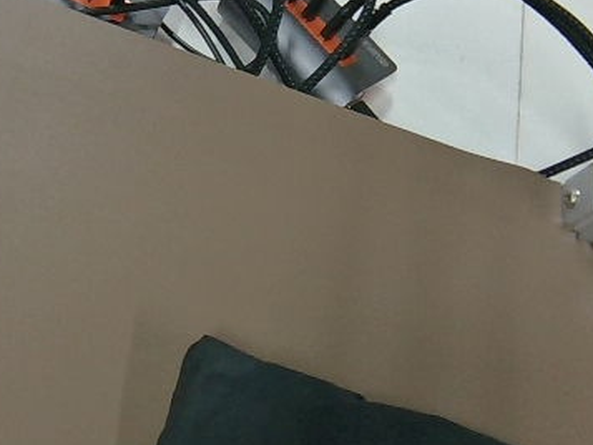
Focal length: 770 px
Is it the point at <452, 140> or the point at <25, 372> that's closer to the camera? The point at <25, 372>.
